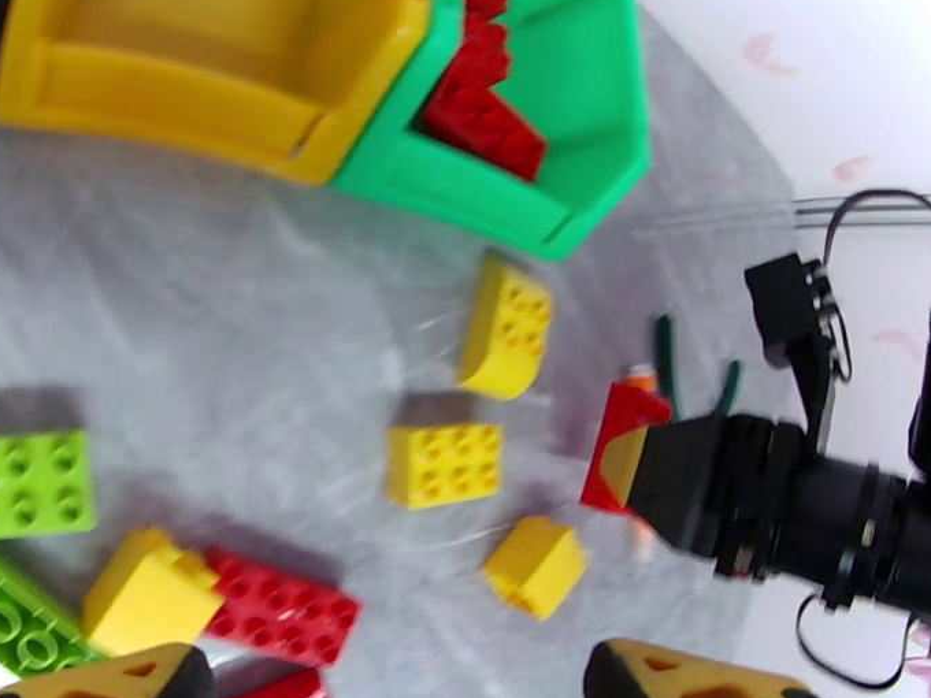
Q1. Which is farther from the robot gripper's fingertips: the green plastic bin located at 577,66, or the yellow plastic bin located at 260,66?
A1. the green plastic bin

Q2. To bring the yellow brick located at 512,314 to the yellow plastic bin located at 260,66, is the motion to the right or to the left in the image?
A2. left

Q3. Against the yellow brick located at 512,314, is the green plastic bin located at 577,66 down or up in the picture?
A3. up

